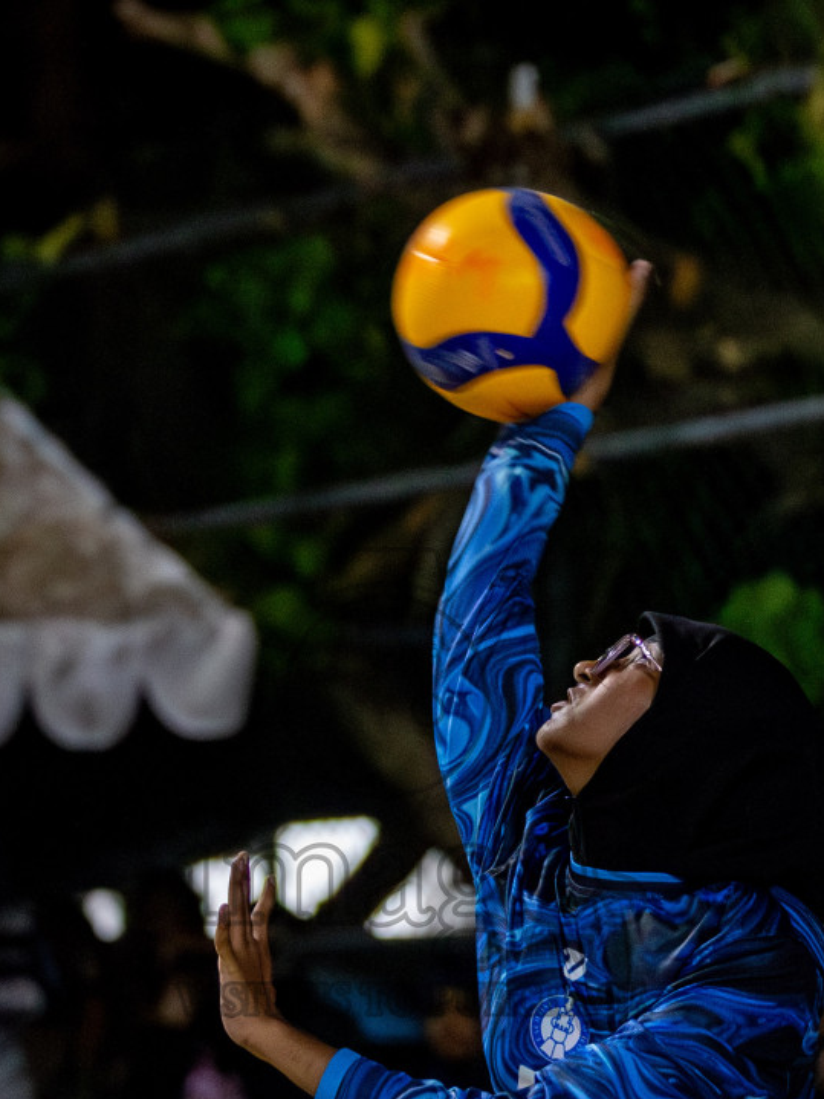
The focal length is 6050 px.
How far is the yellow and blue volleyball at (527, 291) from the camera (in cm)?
663.7
